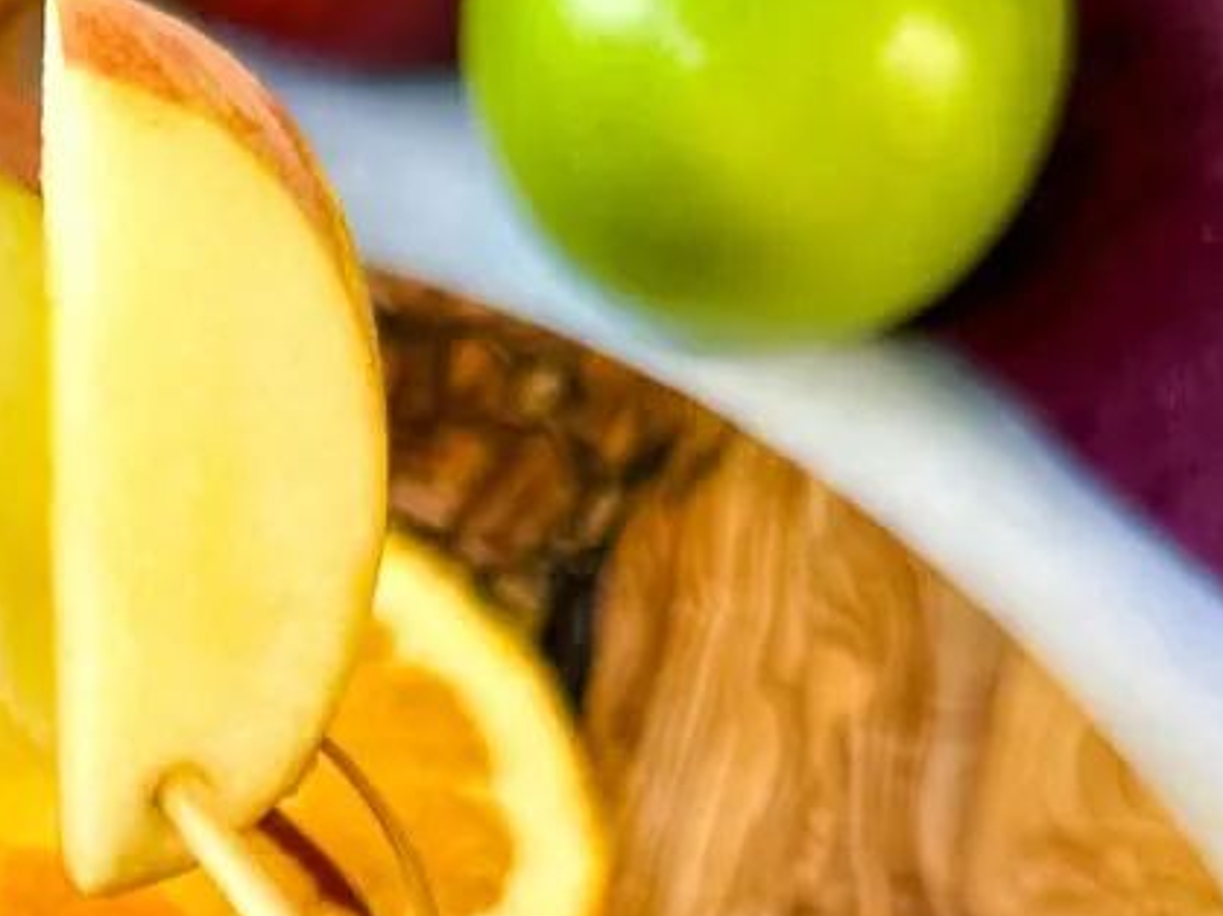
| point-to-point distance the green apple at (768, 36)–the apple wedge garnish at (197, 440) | 254 mm |
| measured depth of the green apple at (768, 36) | 593 mm |
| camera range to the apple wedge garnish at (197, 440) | 364 mm |
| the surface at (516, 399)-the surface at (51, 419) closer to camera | the surface at (51, 419) |
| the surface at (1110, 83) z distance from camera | 613 mm |
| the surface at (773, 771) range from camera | 545 mm |
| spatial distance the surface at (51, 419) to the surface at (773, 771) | 192 mm |
